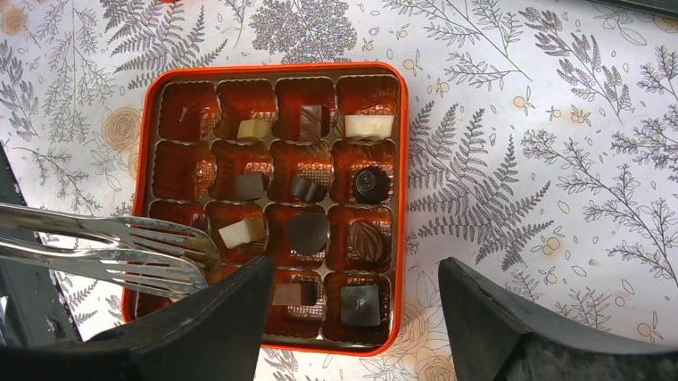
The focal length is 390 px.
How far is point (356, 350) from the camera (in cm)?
23.0
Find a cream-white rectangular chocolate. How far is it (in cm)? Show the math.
Position in the image: (241, 232)
Opposite edges: (222, 238), (264, 225)
Size in pixels = √((264 − 222)² + (238 − 225)²) = 44 px
Physical size ≈ 3.1 cm
Depth = focal length × physical size / size in pixels = 390 × 3.1 / 44 = 27.5 cm
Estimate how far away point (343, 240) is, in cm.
28.1
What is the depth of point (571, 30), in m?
0.286
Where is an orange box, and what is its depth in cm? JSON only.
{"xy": [202, 100], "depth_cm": 29.5}
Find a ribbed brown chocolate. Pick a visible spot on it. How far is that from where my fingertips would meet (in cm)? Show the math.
Where the fingertips would meet: pixel (355, 266), depth ≈ 14.9 cm
Ribbed brown chocolate: pixel (365, 236), depth ≈ 27.7 cm
Forward = object depth − fingertip depth = 27.7 − 14.9 = 12.8 cm
Right of the fingertips ≈ 0.7 cm
Down from the fingertips ≈ -0.6 cm
Total distance = √(forward² + right² + down²) = √(12.8² + 0.7² + (-0.6)²) = 12.8 cm
